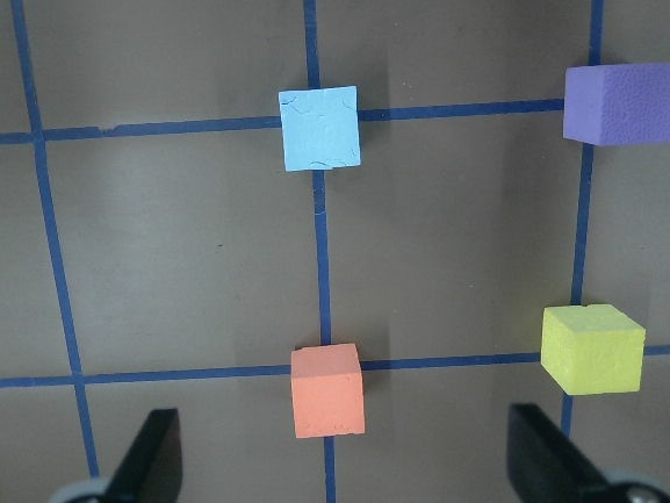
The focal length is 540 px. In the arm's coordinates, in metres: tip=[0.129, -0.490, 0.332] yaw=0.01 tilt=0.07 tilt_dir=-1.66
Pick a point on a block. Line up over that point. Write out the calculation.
Block: at (591, 345)
Where the gripper would land: (317, 221)
Error right in the image ≈ 0.226 m
Error up in the image ≈ -0.100 m
Image right, in the arm's axes = (cos(yaw), sin(yaw)) = (cos(0.01), sin(0.01)) = (1.000, 0.010)
Image up, in the arm's axes = (-sin(yaw), cos(yaw)) = (-0.010, 1.000)
Move = error right · image right + error up · image up = 0.226 · (1.000, 0.010) + (-0.100) · (-0.010, 1.000) = (0.227, -0.098) m
New position = tip + move = (0.129, -0.490) + (0.227, -0.098) = (0.356, -0.588) m
Length of the move = √(0.227² + (-0.098)²) = 0.247 m
Lined up before moving (within 0.02 m)? 0.247 ≥ 0.02, so no
